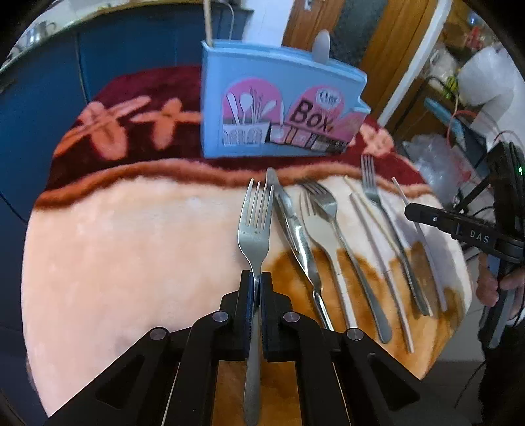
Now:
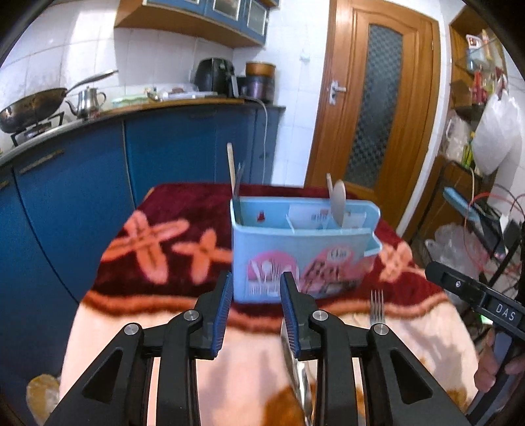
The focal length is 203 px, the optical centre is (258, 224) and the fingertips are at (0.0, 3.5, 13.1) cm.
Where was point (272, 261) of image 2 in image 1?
[253, 92]
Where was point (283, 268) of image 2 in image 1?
[266, 104]
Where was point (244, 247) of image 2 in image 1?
[219, 73]
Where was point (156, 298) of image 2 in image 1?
[112, 169]
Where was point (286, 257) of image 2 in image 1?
[269, 87]
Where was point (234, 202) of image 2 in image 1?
[207, 38]
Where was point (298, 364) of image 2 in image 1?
[294, 223]
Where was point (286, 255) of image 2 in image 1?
[269, 84]
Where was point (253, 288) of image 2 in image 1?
[228, 134]
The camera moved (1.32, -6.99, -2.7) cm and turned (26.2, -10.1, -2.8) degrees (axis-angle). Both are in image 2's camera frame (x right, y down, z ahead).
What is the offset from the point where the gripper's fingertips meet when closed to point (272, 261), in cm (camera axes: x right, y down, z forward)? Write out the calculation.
Match in image 1: (253, 92)
Lens distortion: too large to triangulate
Estimated depth: about 19.7 cm
Right of the camera = (x - centre x) * depth / focal length = (272 - 258) * 19.7 / 203 = 1.4 cm
Down from the camera = (y - centre y) * depth / focal length = (261 - 224) * 19.7 / 203 = 3.6 cm
From the fingertips = (right, down, depth) - fingertips = (1.4, 3.6, 19.7) - (0.0, 3.5, 13.1) = (1.4, 0.1, 6.6) cm
Between the fingers? no
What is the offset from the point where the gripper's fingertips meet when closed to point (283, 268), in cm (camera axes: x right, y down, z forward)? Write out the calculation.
Match in image 1: (266, 104)
Lens distortion: too large to triangulate
Estimated depth: about 20.3 cm
Right of the camera = (x - centre x) * depth / focal length = (283 - 258) * 20.3 / 203 = 2.5 cm
Down from the camera = (y - centre y) * depth / focal length = (268 - 224) * 20.3 / 203 = 4.4 cm
From the fingertips = (right, down, depth) - fingertips = (2.5, 4.4, 20.3) - (0.0, 3.5, 13.1) = (2.5, 0.9, 7.2) cm
Between the fingers? no
